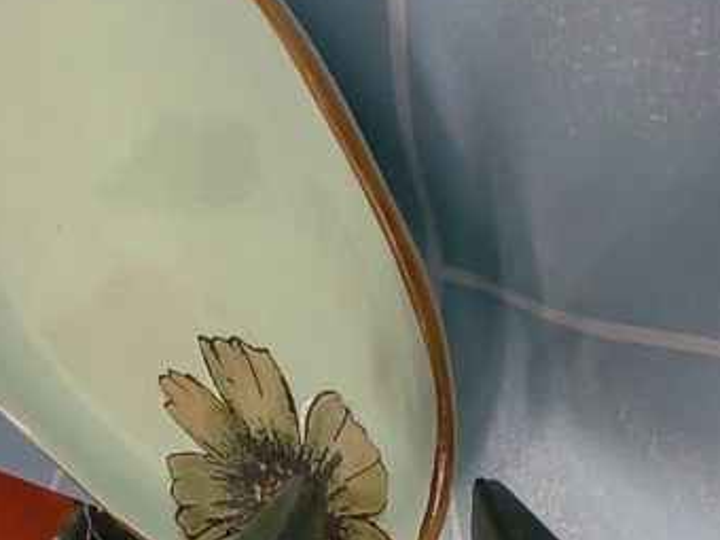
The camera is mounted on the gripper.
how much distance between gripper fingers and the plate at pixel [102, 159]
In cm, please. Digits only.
10.0

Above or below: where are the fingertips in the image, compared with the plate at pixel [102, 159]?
below

